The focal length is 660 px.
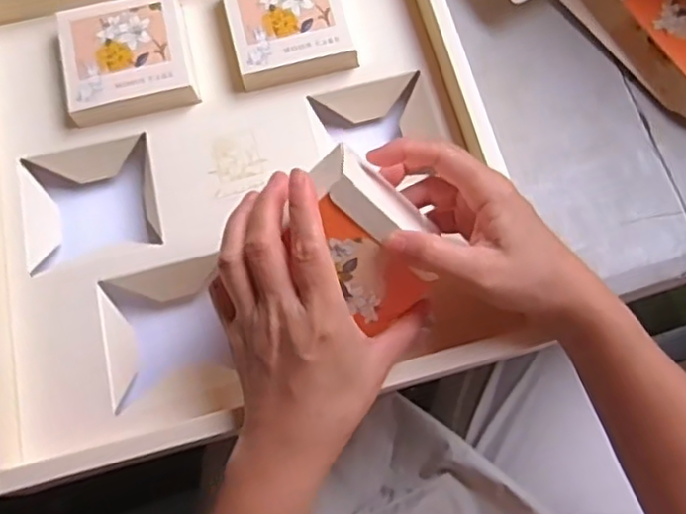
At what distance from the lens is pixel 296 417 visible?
1.138 ft

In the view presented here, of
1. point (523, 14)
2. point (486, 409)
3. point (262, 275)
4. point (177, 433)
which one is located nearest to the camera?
point (262, 275)

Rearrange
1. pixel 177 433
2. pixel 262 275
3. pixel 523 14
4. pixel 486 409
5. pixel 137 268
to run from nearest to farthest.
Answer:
1. pixel 262 275
2. pixel 177 433
3. pixel 137 268
4. pixel 523 14
5. pixel 486 409

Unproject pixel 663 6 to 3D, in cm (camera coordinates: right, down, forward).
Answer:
(25.0, -19.5, 48.8)

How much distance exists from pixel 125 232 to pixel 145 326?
8.6 cm

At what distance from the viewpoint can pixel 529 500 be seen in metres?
0.540

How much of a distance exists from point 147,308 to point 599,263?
318 mm

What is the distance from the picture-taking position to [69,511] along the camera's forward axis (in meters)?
1.312

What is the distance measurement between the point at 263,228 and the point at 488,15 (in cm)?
30.2

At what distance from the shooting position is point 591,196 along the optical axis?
483 mm

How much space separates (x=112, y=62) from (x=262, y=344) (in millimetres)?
248

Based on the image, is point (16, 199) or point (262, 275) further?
point (16, 199)

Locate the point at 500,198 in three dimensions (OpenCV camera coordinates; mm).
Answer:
(86, -32, 354)

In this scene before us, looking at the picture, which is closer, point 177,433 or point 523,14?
point 177,433

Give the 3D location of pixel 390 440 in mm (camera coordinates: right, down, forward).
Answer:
(43, 162, 602)

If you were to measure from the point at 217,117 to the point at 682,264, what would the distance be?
1.162ft

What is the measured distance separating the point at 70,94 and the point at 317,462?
0.990ft

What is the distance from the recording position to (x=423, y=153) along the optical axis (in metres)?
0.356

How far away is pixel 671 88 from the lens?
1.615 ft

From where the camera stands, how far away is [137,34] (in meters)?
0.476

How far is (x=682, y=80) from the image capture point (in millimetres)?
484

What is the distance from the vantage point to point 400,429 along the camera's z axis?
60.1cm

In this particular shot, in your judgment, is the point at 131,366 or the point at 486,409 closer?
the point at 131,366
